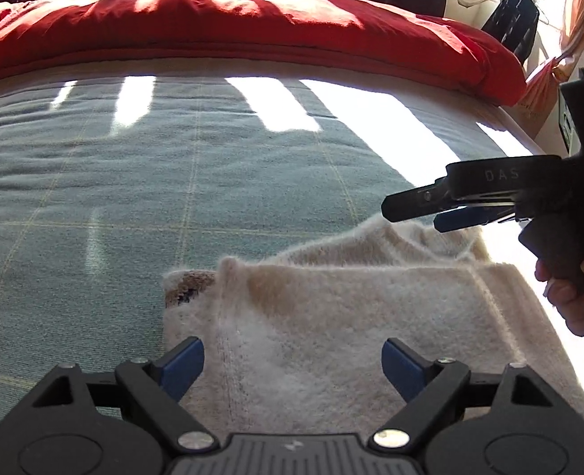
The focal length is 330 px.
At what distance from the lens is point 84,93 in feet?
1.442

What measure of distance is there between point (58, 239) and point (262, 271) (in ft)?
0.616

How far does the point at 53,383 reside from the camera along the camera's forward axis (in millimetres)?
70

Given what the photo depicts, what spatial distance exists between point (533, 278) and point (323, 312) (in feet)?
0.759

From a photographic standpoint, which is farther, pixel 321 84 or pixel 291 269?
pixel 321 84

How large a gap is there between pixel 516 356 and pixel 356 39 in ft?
2.292

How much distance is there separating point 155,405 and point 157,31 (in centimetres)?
71.8

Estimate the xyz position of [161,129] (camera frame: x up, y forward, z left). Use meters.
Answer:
(0.140, 0.388, 0.166)

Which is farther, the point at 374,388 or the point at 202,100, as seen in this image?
the point at 202,100

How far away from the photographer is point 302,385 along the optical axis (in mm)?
173

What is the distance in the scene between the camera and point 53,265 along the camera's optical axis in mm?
221

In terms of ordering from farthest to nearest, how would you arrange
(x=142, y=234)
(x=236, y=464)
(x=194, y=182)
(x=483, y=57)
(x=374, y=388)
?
1. (x=483, y=57)
2. (x=194, y=182)
3. (x=142, y=234)
4. (x=374, y=388)
5. (x=236, y=464)

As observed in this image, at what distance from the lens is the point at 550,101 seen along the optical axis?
56.15 inches

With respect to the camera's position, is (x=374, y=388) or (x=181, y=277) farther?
(x=181, y=277)

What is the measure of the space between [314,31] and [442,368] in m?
0.718

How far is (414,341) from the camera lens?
0.201 m

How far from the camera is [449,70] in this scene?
73.2cm

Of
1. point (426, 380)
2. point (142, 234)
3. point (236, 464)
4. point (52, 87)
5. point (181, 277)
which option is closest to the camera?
point (236, 464)

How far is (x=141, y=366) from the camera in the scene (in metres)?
0.091

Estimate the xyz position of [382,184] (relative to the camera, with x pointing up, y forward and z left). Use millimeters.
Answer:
(63, 382, -107)

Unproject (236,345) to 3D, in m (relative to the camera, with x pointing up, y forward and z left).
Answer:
(-0.060, 0.178, 0.031)

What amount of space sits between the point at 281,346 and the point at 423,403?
0.417ft

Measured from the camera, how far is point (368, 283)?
230 mm
